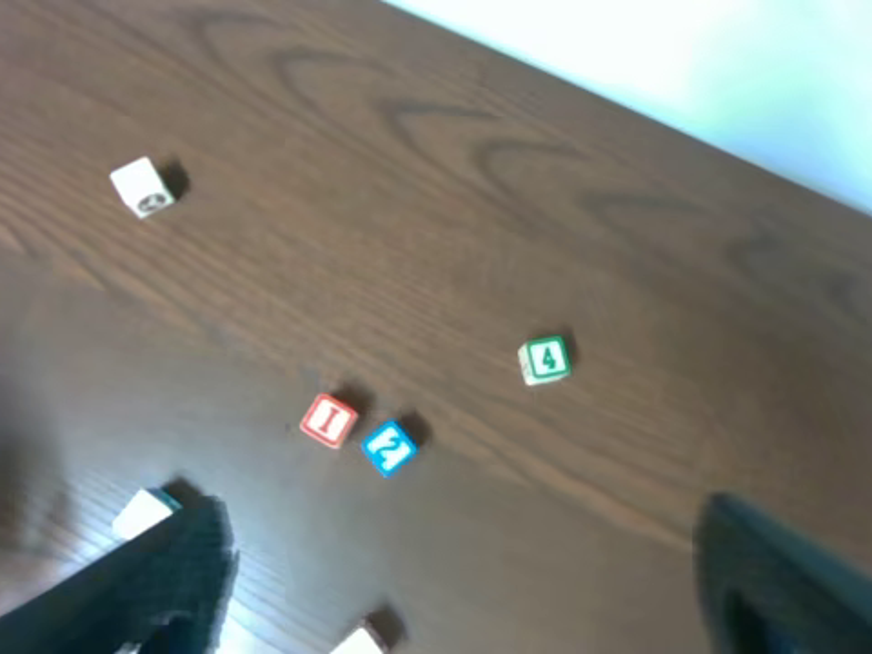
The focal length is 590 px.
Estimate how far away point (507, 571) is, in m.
0.440
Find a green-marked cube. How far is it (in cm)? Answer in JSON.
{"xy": [542, 353], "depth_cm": 45.0}
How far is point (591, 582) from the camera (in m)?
0.442
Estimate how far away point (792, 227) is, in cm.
52.8
